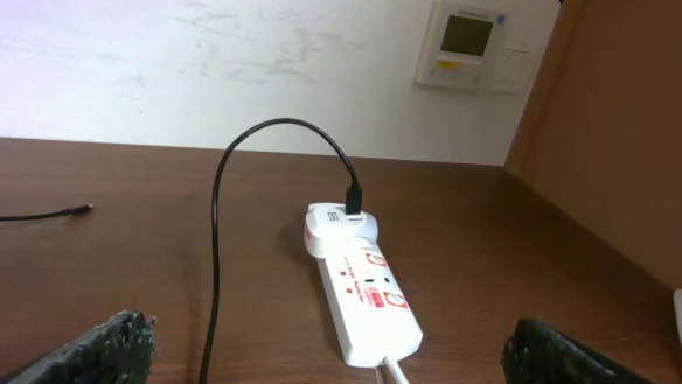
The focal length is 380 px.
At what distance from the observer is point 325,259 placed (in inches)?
14.19

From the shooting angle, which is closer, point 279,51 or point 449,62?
point 279,51

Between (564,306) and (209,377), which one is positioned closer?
(209,377)

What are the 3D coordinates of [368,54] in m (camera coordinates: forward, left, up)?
(0.595, -0.043, 0.216)

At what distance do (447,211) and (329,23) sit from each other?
32.6 cm

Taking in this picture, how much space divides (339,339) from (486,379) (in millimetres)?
122

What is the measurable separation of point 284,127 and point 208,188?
0.592ft

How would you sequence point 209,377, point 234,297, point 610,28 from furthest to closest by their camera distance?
point 610,28, point 234,297, point 209,377

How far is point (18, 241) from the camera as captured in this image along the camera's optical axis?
34.5 cm

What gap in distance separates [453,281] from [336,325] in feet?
0.525

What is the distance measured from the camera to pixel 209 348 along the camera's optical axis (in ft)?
0.927

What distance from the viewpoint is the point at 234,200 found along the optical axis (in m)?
0.478

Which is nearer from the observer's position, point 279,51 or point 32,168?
point 32,168

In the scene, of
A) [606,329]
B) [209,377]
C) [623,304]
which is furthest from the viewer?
[623,304]

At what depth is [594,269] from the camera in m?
0.491

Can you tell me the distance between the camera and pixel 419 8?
1.917 ft

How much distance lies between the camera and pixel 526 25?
0.644 metres

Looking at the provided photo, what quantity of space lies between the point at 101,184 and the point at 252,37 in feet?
0.928

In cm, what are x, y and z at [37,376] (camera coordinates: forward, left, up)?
(6.0, 5.0, -3.0)

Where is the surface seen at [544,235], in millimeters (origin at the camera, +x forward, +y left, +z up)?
(547, -292, -62)

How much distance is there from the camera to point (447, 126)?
0.698m

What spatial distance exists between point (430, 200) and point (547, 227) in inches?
7.01

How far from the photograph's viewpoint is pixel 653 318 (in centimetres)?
42.0
